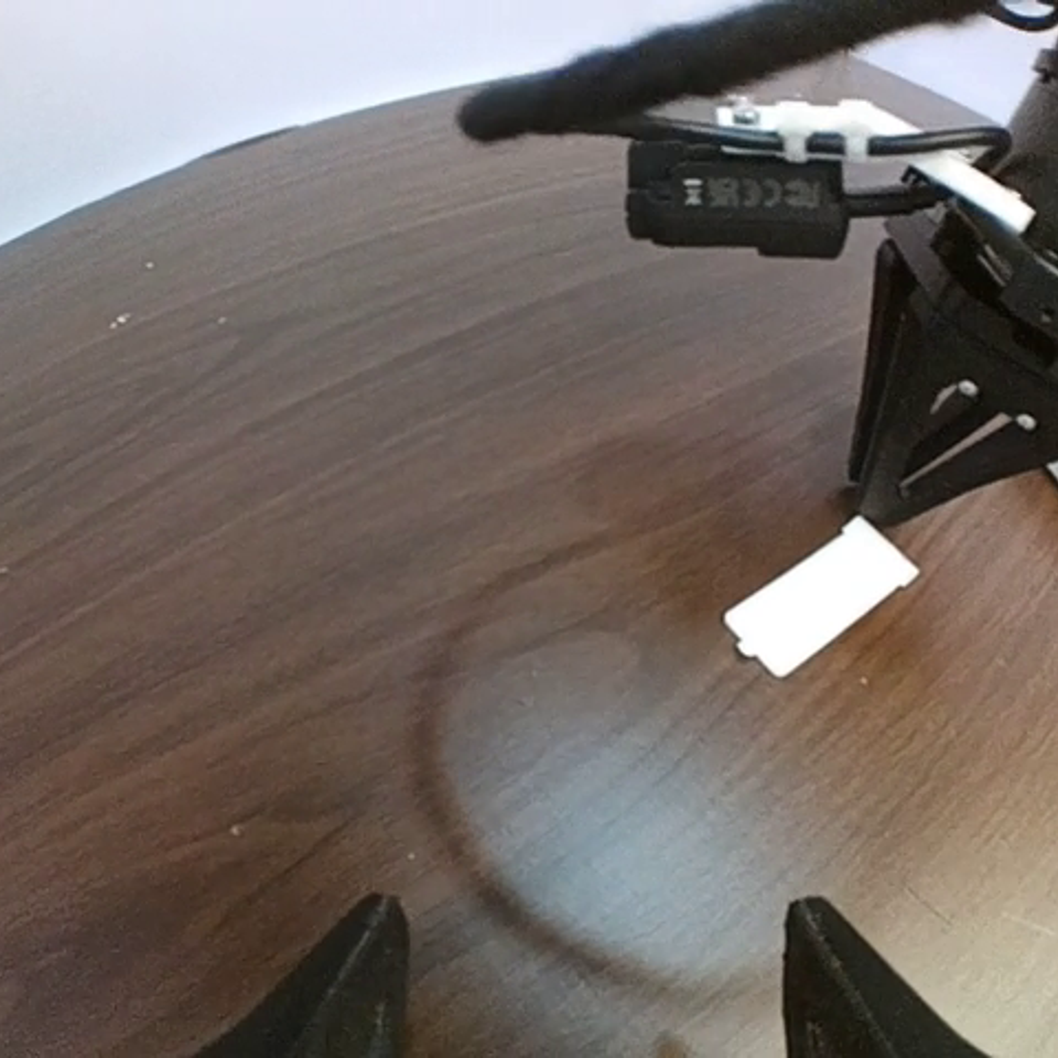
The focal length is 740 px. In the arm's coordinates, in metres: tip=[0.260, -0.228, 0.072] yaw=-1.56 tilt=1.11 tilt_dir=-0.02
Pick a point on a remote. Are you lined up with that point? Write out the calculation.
Remote: at (818, 596)
Going straight down, the gripper lands at: (579, 981)
Gap right in the picture ≈ 0.068 m
Gap up in the picture ≈ 0.103 m
Picture right, in the arm's axes = (cos(yaw), sin(yaw)) = (cos(-1.56), sin(-1.56)) = (0.011, -1.000)
Picture up, in the arm's axes = (-sin(yaw), cos(yaw)) = (1.000, 0.011)
Move = gap right × picture right + gap up × picture up = 0.068 × (0.011, -1.000) + 0.103 × (1.000, 0.011) = (0.104, -0.067) m
Target = tip + move = (0.260, -0.228) + (0.104, -0.067) = (0.364, -0.295) m
Distance to move = √(0.104² + (-0.067)²) = 0.124 m
Lined up (within 0.02 m)? 0.124 ≥ 0.02, so no
